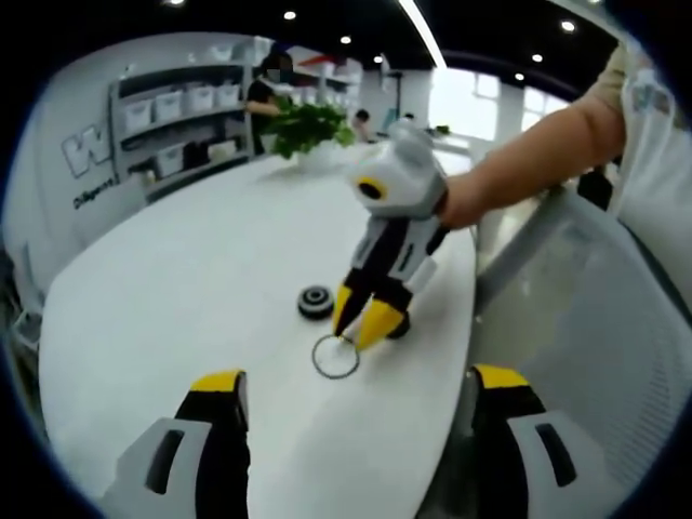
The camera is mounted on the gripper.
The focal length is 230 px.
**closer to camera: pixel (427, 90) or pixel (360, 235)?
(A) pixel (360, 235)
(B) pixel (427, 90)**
(A) pixel (360, 235)

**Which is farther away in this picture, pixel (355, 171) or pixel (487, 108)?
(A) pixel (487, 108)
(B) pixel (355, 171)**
(A) pixel (487, 108)

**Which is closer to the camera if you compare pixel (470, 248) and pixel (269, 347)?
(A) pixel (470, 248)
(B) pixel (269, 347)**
(B) pixel (269, 347)

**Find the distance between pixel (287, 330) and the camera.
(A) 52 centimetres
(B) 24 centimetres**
(B) 24 centimetres

